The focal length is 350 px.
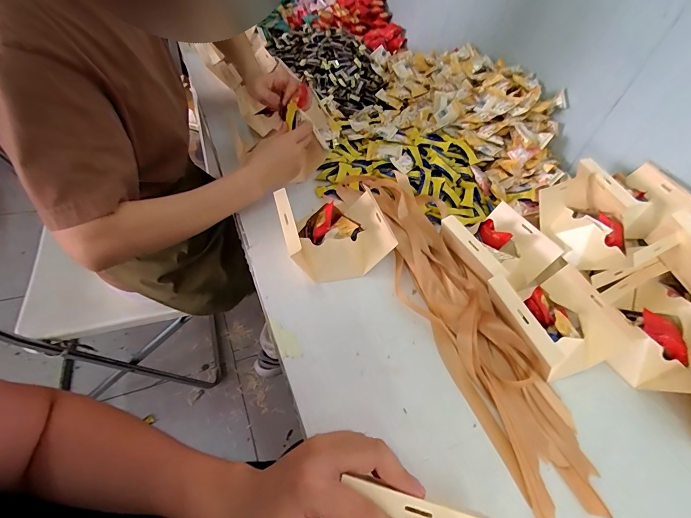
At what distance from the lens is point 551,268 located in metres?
0.545

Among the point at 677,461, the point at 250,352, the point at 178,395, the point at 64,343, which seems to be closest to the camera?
the point at 677,461

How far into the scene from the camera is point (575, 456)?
0.389m

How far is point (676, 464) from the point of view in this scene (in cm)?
41.4

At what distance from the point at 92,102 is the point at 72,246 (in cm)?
17.3

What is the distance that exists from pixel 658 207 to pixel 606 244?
7.00 inches

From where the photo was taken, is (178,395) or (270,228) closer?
(270,228)

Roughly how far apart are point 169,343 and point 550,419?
42.08 inches

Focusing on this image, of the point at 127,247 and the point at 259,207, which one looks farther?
the point at 259,207

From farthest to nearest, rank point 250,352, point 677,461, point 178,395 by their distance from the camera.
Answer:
1. point 250,352
2. point 178,395
3. point 677,461

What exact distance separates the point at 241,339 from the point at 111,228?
83.2 centimetres

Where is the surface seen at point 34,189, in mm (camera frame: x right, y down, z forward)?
(-346, -77, 395)

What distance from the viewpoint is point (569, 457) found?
1.270 ft

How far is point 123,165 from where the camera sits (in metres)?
0.438

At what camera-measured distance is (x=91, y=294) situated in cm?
79.1

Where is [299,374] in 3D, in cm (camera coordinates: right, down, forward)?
(-5.3, 13.3, 40.6)

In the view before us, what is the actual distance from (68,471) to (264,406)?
0.785 meters

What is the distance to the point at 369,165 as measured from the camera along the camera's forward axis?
2.334 feet

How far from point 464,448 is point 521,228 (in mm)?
352

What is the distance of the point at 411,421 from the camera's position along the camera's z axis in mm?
391

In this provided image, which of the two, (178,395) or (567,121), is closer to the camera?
(567,121)

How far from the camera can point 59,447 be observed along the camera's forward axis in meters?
0.331

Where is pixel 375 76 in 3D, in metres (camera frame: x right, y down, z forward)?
(0.078, -0.473, 0.919)
